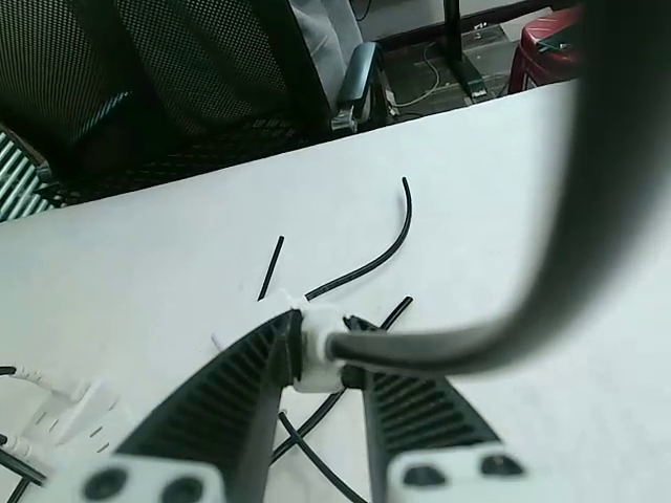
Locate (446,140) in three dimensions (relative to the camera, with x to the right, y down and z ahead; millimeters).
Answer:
(77, -84, 359)

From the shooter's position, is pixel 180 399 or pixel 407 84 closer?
pixel 180 399

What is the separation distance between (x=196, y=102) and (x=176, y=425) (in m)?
0.55

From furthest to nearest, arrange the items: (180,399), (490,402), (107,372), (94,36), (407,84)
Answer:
1. (407,84)
2. (94,36)
3. (107,372)
4. (490,402)
5. (180,399)

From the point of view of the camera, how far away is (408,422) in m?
0.09

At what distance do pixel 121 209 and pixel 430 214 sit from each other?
25.5cm

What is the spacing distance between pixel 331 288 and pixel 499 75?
1.35 meters

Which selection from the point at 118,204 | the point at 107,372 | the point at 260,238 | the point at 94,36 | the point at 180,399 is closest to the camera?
the point at 180,399

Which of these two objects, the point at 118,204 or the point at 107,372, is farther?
the point at 118,204

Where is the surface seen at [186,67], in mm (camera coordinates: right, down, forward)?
(-179, -209, 537)

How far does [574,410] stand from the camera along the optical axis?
8.42 inches

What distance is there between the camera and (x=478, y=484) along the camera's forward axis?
0.07 m

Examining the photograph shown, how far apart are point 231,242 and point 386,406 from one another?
26.0cm

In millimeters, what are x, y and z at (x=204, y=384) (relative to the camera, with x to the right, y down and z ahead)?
(-29, 27, 98)

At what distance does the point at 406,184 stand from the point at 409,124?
8.3 cm

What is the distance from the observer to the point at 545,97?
0.37m

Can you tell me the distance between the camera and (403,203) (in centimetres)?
32.4

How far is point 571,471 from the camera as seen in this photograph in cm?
19.8

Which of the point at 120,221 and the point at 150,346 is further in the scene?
the point at 120,221

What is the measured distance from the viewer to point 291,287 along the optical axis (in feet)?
0.97

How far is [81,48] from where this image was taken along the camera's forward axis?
51.1cm

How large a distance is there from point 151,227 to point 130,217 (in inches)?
1.13

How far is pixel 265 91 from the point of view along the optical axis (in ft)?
1.86
